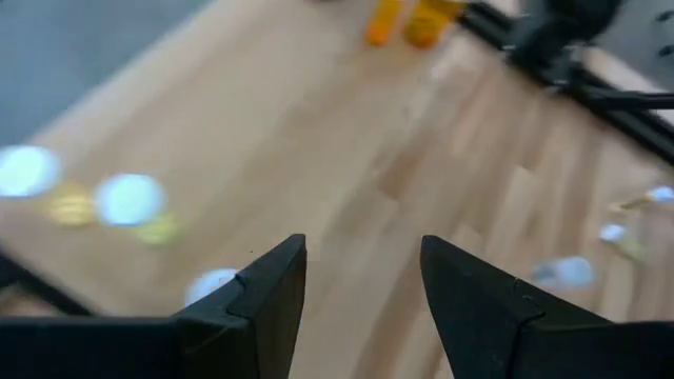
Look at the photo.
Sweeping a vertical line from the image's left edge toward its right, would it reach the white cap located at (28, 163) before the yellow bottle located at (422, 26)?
yes
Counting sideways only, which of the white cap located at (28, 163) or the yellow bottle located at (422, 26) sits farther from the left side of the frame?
the yellow bottle
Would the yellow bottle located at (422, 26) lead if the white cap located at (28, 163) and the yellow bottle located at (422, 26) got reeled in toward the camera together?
no
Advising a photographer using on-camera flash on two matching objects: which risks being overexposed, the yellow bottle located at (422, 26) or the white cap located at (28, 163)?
the white cap
